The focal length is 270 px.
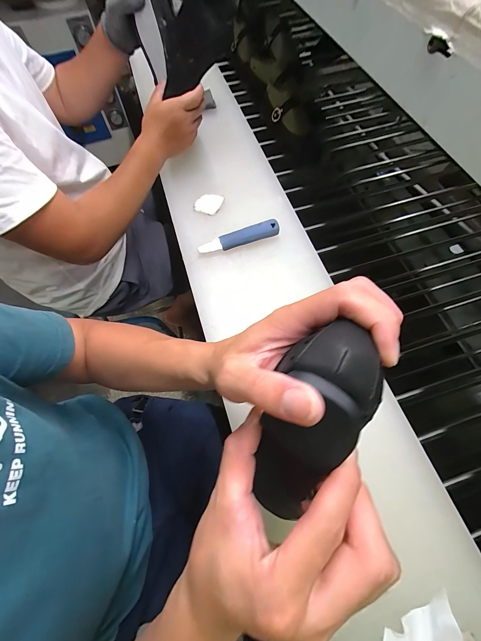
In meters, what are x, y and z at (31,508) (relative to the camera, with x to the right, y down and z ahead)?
(-0.172, 0.155, 0.226)

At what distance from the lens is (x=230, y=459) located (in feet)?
0.635

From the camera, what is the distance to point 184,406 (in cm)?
53.0

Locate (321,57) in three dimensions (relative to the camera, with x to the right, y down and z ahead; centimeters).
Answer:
(24.9, -80.6, 84.1)

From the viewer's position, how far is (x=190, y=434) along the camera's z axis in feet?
1.549

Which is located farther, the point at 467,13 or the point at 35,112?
the point at 35,112

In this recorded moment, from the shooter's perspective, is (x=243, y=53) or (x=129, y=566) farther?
(x=243, y=53)

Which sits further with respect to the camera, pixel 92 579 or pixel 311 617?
pixel 92 579

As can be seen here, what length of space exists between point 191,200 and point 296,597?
59.1 centimetres

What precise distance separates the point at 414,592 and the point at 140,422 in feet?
1.379

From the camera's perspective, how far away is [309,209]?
2.115 ft

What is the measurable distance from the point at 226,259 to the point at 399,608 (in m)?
0.523

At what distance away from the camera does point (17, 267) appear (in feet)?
1.696

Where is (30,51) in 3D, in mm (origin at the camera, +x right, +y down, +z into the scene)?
(-439, -563, 575)

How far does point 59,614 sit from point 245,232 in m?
0.519

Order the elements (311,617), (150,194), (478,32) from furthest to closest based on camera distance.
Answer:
(150,194)
(478,32)
(311,617)

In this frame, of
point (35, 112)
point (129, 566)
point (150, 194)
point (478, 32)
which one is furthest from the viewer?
point (150, 194)

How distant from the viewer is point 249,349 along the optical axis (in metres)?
0.200

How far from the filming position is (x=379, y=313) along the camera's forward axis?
6.22 inches

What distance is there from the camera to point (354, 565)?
14.9 cm

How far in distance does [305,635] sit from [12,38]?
972 millimetres

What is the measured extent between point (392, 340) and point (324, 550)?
4.64 inches

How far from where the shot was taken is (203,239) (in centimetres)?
51.8
